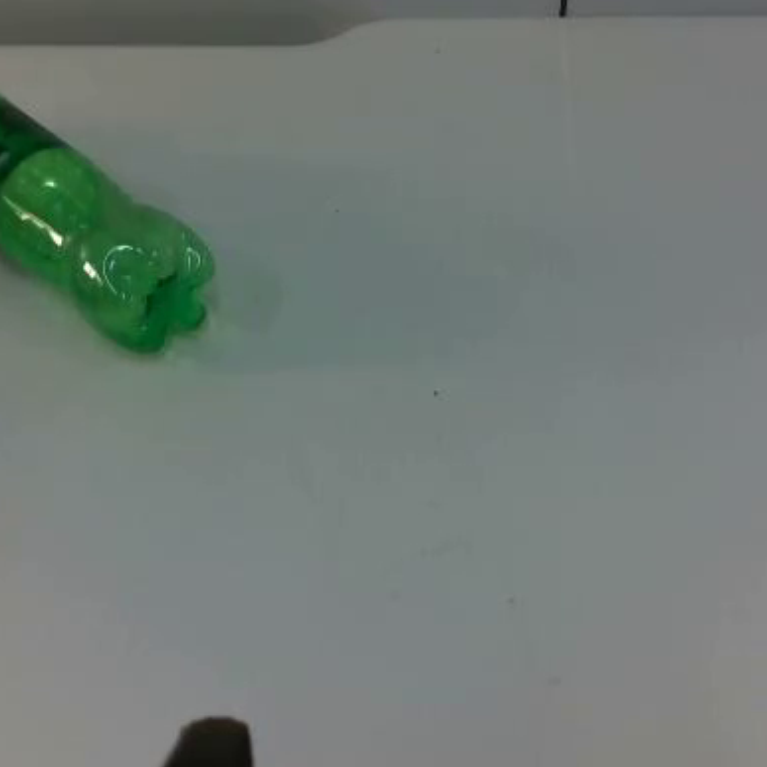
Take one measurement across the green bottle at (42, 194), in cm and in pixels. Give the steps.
Physical size ~ 5.7 cm
Opposite edges: (4, 250), (74, 149)
Apparent size = sqrt((74 - 4)**2 + (250 - 149)**2) = 123 px
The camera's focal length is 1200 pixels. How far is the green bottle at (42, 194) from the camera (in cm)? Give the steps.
Distance from the camera = focal length * physical size / apparent size = 1200 * 5.7 / 123 = 55.6 cm
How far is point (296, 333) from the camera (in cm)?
56.1
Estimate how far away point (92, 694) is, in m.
0.443
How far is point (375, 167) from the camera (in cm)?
63.9
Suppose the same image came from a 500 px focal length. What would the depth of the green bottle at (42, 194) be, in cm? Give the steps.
Distance from the camera = focal length * physical size / apparent size = 500 * 5.7 / 123 = 23.2 cm
